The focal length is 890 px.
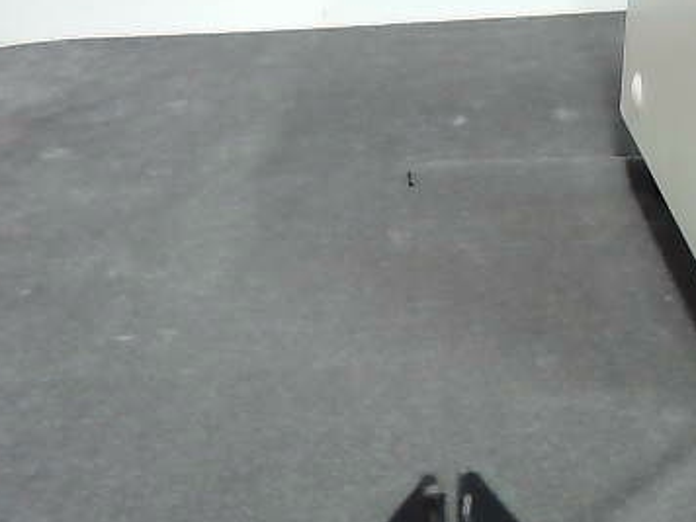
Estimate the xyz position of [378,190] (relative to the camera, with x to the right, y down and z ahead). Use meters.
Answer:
(0.016, -0.037, 0.467)

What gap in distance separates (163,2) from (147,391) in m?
0.450

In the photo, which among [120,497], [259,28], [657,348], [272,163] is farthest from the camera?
[259,28]

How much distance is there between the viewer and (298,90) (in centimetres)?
60.3

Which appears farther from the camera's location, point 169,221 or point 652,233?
point 169,221

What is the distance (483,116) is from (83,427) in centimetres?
30.8

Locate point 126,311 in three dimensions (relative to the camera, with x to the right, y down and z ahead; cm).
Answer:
(-9.3, 2.2, 39.2)

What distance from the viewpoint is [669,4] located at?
0.337m

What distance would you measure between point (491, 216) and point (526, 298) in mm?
75

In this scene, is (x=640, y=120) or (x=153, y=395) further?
(x=640, y=120)

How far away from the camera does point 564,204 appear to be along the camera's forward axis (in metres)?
0.432

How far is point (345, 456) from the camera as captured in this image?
0.299 metres

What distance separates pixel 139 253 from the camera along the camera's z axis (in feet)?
1.428

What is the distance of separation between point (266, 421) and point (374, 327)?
0.211ft

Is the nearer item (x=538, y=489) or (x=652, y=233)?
(x=538, y=489)

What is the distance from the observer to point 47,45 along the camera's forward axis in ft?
2.439

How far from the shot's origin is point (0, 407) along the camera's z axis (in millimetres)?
345

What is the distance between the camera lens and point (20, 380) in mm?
358

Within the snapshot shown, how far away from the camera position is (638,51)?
1.283ft

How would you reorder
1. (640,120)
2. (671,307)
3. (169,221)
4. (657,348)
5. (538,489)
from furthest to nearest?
1. (169,221)
2. (640,120)
3. (671,307)
4. (657,348)
5. (538,489)

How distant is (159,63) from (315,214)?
0.936ft

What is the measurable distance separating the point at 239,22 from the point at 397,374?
458mm

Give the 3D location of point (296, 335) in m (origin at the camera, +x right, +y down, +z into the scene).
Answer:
(-0.021, 0.030, 0.363)
